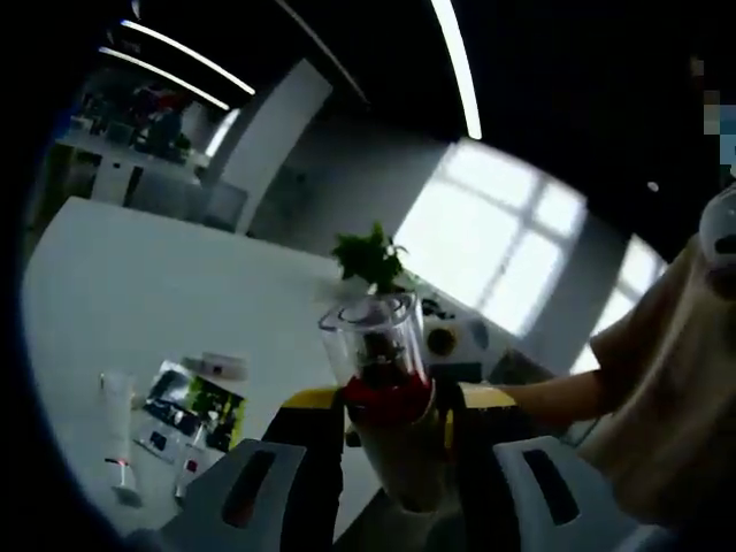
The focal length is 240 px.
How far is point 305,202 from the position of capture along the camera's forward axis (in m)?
2.913

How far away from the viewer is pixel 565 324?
1.946m

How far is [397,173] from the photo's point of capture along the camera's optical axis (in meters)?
2.596

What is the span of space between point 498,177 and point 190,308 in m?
2.704

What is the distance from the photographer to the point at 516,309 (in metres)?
2.140

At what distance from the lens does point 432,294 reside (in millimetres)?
1842

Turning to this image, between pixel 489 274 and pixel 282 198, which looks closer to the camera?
pixel 489 274

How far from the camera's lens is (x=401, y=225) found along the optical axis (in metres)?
2.562

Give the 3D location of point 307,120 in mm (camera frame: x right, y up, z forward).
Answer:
(-983, 1915, 2283)

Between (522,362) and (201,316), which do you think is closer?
(201,316)

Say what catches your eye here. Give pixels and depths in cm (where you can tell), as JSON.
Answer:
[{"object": "small white box", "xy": [220, 366], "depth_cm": 31.9}, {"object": "big bright window", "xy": [506, 236]}, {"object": "broad white desk", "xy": [138, 276]}, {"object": "green plant", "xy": [374, 259], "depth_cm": 109.4}, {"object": "clear cap", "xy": [374, 334]}, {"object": "clear bottle", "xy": [117, 397]}]

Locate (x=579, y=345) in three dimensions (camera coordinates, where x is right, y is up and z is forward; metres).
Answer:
(1.898, -0.631, 1.871)

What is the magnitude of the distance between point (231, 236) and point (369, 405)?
1199 millimetres

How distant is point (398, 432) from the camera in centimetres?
9.4

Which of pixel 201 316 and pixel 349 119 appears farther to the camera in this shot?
pixel 349 119

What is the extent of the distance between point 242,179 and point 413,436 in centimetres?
289.4

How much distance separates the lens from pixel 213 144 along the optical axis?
10.744 feet

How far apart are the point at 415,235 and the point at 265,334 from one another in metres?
2.159
